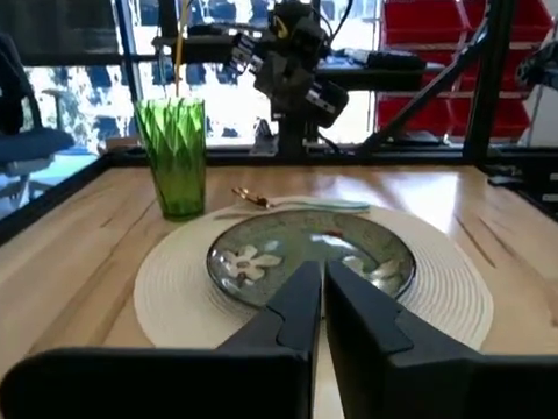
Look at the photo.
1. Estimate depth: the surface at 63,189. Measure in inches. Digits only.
24
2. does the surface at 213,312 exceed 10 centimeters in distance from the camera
Yep
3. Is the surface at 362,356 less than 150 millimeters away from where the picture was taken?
Yep
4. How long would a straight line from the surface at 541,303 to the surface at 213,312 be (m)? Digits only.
0.31
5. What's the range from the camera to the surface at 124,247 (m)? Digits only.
0.46
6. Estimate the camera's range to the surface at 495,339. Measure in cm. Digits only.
30
